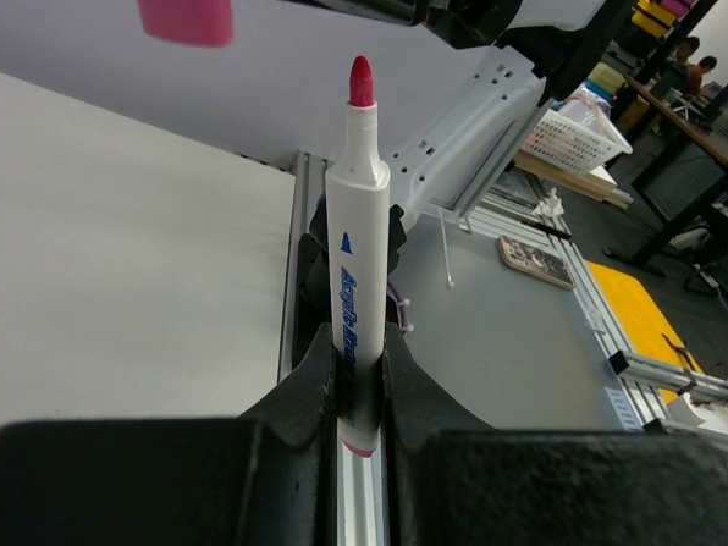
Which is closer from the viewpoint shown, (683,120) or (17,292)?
(17,292)

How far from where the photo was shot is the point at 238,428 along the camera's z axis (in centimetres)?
4.2

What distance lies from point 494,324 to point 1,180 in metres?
0.59

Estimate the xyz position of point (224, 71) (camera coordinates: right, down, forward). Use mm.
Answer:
(-194, -279, 661)

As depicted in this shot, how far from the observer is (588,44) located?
1.376ft

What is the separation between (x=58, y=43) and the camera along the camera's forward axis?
620 mm

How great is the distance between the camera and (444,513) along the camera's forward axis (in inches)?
1.69

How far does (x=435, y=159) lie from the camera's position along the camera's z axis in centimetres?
44.0

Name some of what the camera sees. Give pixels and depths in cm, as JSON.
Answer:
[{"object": "white pen", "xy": [356, 224], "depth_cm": 9.1}]

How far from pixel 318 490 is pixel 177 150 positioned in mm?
629

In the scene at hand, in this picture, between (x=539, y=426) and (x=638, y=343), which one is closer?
(x=539, y=426)

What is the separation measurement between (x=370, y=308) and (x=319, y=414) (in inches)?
1.16

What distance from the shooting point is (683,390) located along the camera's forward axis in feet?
2.42

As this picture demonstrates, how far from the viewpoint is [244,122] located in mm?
715

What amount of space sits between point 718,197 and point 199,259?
388.0 cm

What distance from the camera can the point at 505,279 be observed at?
0.76 m

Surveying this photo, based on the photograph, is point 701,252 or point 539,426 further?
point 701,252

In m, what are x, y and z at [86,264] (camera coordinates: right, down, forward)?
(-0.260, -0.008, 0.445)
